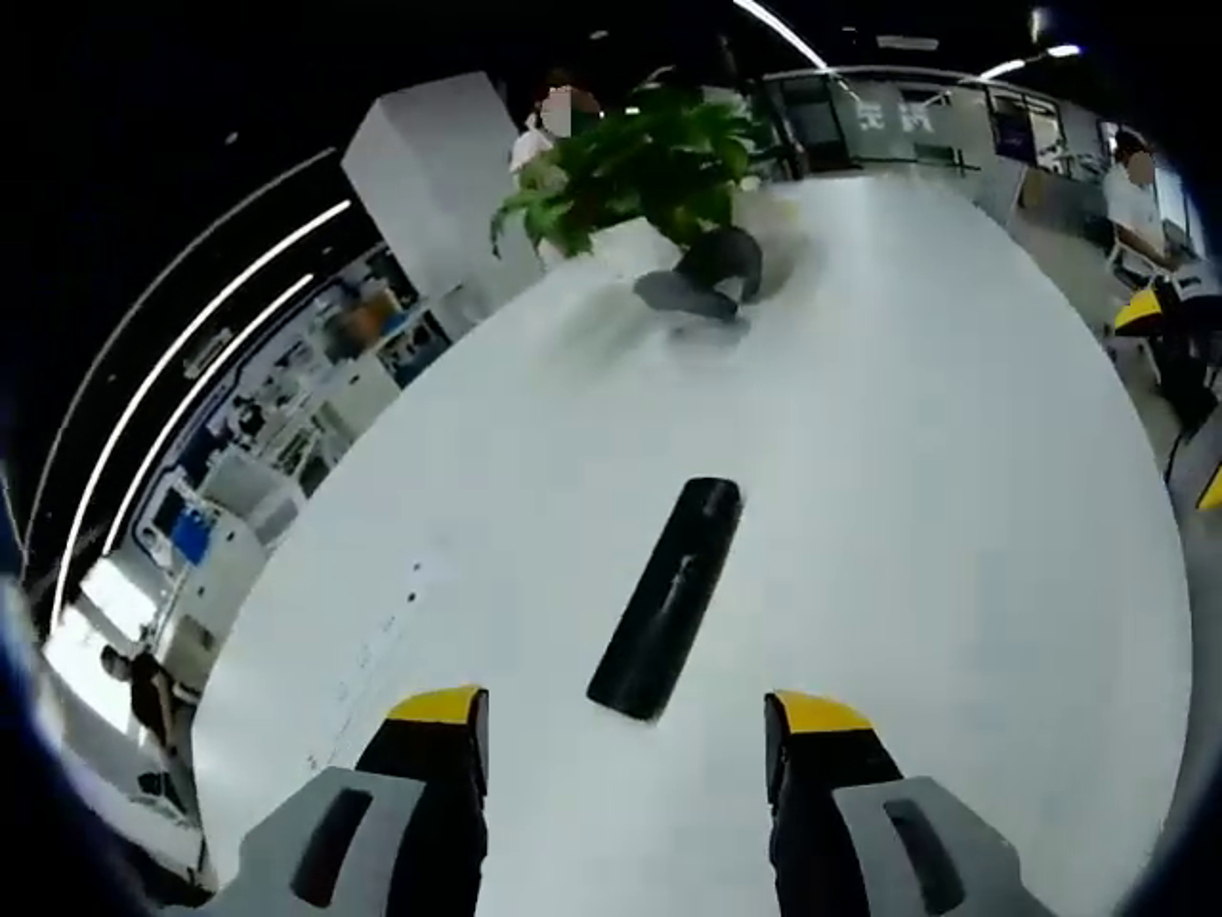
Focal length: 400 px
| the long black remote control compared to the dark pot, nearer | the long black remote control |
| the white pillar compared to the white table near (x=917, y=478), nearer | the white table |
